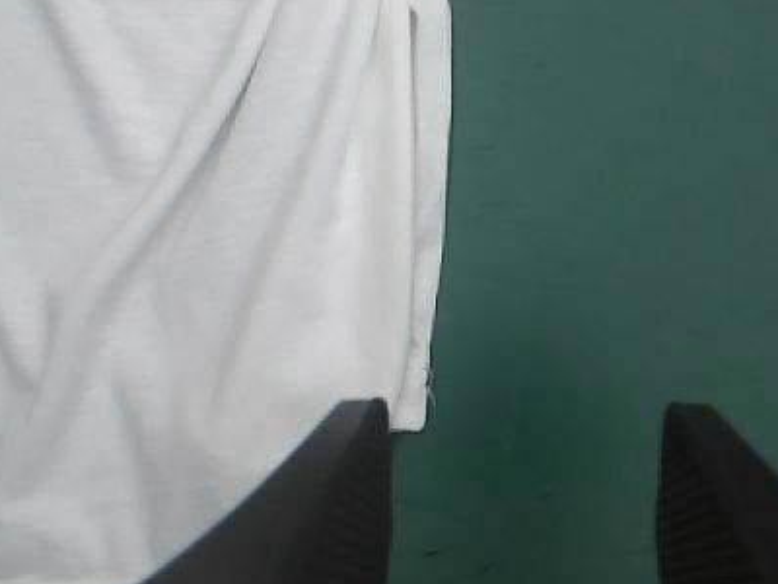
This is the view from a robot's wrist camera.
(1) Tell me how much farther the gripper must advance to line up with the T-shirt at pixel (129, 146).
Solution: 9.2 inches
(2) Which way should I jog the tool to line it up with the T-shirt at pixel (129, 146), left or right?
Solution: left
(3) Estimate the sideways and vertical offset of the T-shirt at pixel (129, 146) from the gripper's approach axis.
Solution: 5.6 inches to the left and 1.0 inches down
